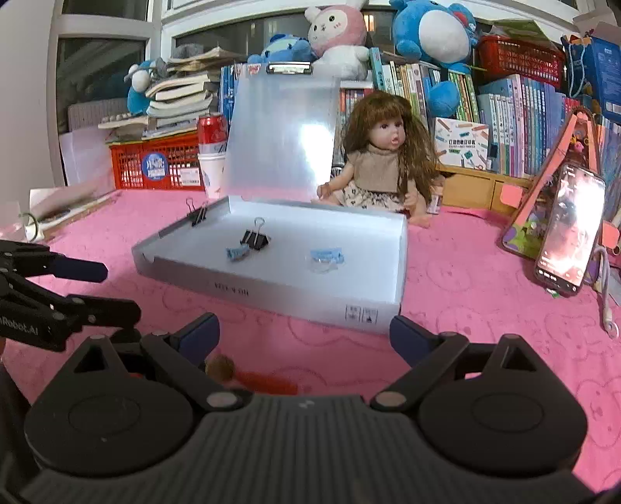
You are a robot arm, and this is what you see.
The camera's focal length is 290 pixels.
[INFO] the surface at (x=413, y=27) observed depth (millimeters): 450
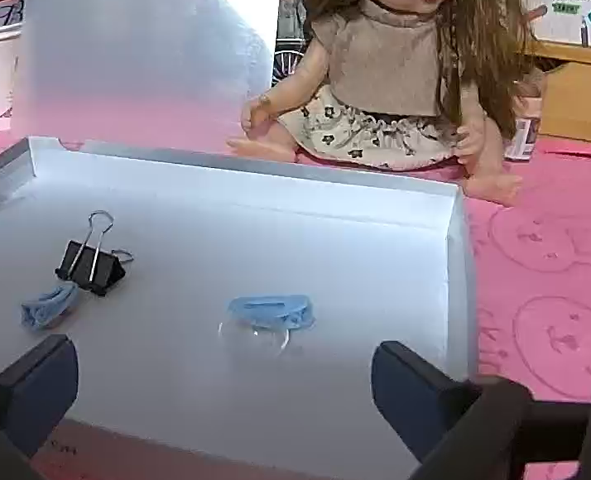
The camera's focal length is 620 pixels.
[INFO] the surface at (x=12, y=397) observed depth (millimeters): 94
